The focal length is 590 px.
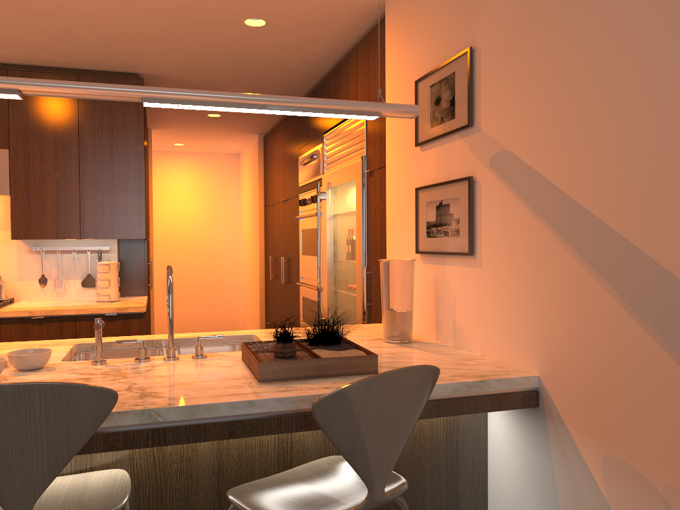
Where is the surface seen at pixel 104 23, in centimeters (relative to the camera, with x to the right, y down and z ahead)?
(-134, -132, 335)

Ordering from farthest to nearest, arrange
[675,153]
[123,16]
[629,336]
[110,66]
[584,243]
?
[110,66] → [123,16] → [584,243] → [629,336] → [675,153]

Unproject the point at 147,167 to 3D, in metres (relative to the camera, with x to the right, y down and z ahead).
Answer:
(-1.88, -0.85, 5.76)

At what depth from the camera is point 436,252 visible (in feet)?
8.16

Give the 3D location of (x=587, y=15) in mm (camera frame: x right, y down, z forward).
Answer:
(686, -664, 1633)

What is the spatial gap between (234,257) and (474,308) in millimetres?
6422

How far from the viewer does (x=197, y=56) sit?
394 centimetres

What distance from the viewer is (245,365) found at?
6.68ft

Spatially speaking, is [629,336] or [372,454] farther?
[629,336]

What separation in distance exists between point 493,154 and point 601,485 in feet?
3.66

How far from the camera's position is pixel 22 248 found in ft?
14.3

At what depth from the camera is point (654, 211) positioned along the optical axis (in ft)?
4.66

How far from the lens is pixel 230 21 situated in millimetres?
3331

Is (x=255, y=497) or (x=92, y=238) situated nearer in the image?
(x=255, y=497)

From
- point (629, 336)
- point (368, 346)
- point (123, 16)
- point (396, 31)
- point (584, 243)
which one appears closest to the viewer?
point (629, 336)

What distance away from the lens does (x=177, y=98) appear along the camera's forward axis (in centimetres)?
206

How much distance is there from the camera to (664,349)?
140cm

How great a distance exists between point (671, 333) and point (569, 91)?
74 centimetres

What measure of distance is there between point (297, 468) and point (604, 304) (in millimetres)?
993

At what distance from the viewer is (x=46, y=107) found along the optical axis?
13.5 ft

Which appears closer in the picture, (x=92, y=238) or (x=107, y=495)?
(x=107, y=495)

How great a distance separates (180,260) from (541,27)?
6943 mm

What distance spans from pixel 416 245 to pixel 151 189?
4.54 m
